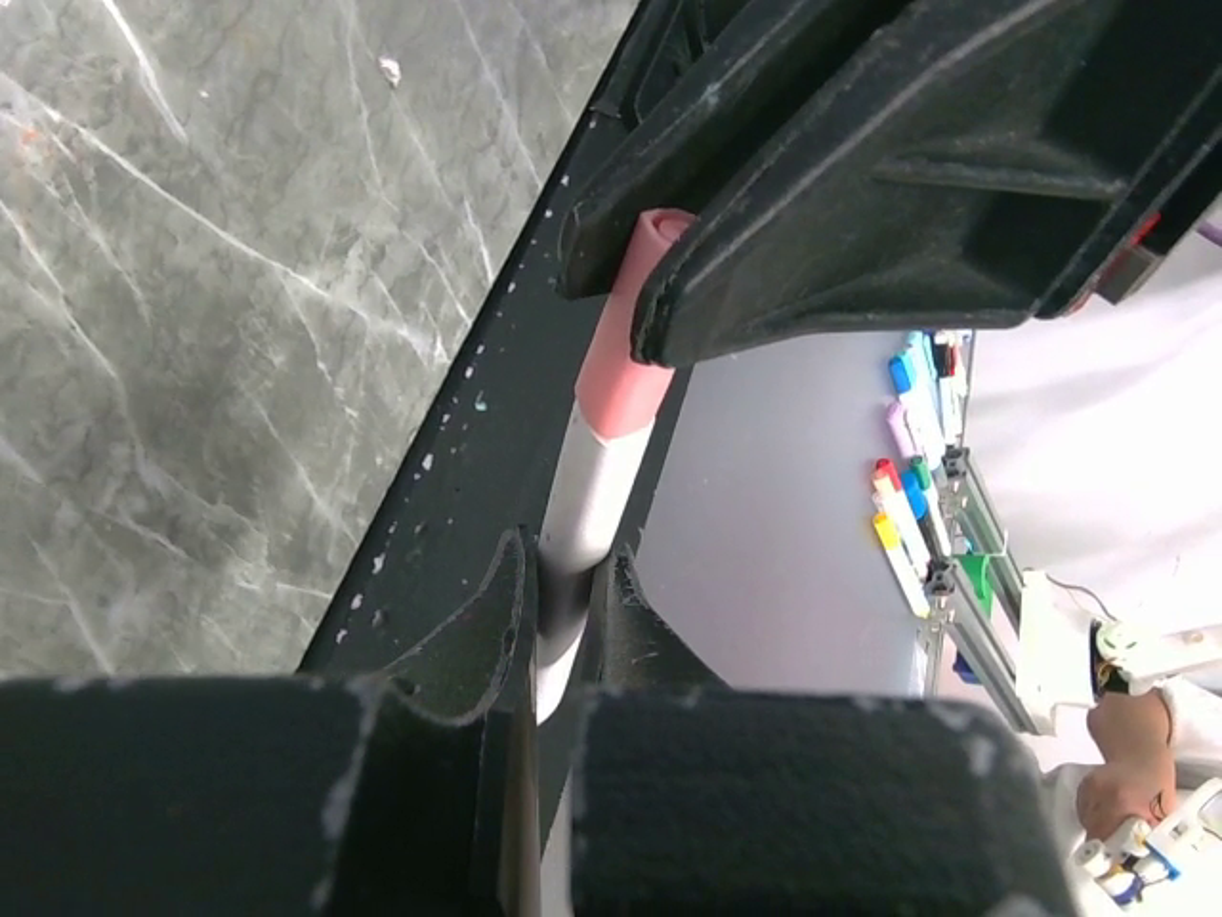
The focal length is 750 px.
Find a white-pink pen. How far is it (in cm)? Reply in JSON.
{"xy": [621, 392], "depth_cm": 10.3}
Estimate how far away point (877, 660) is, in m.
0.56
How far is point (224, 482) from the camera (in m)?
0.20
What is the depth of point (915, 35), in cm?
8.2
